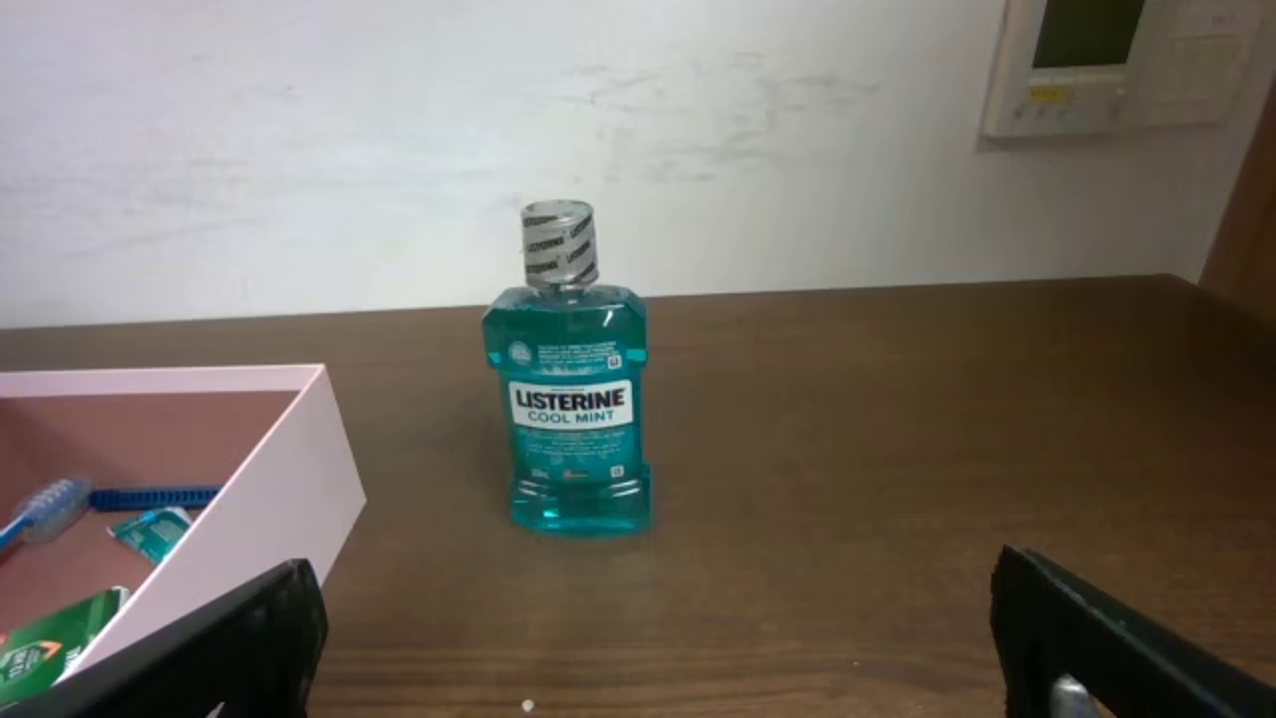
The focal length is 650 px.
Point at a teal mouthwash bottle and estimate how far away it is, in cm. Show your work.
Pixel: (575, 389)
Opposite edges: (561, 200), (570, 533)
Apparent span = √((570 − 561)² + (533 − 200)²) = 333 px
Actual span ≈ 17.4 cm
Depth = focal length × actual span / apparent span = 650 × 17.4 / 333 = 34.0 cm
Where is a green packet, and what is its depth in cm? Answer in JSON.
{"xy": [58, 629], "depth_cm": 26.0}
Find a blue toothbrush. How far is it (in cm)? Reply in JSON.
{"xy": [48, 507], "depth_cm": 34.6}
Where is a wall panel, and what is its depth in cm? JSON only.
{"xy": [1117, 58], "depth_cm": 53.3}
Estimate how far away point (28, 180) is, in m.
0.56
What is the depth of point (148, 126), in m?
0.55
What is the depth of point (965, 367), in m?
0.50
